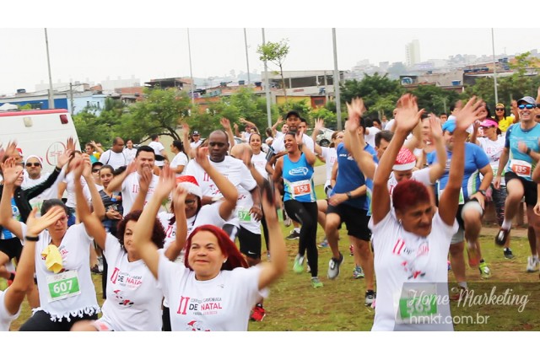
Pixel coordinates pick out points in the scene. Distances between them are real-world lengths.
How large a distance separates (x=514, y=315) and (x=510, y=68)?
16322mm

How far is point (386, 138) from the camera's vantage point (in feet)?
24.3

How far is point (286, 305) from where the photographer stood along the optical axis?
26.2 feet

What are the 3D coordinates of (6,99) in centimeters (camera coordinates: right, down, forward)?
(-1106, -340, 3288)

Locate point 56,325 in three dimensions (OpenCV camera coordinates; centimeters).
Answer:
(-147, 100, 541)

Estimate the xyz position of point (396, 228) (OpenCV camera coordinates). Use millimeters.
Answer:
(668, 259, 4152)

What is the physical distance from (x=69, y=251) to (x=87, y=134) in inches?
923

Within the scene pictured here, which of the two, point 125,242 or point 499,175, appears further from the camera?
point 499,175

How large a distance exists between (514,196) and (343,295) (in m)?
2.05

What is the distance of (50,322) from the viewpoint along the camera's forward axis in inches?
212

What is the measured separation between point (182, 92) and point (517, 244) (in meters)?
17.9

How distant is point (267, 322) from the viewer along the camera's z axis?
7.40m

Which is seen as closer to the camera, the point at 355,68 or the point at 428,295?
the point at 428,295

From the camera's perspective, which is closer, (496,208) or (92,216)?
(92,216)

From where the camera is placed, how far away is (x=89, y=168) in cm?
614

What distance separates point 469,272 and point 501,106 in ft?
17.8

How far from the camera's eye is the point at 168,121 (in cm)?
2494

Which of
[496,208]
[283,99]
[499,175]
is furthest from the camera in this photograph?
[283,99]

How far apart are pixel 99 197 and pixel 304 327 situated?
2213 millimetres

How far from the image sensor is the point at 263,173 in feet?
31.4

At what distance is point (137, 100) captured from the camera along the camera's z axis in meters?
27.6

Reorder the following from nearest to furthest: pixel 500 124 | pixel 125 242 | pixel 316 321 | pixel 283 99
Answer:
pixel 125 242, pixel 316 321, pixel 500 124, pixel 283 99

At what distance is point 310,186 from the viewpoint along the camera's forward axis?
29.9 feet
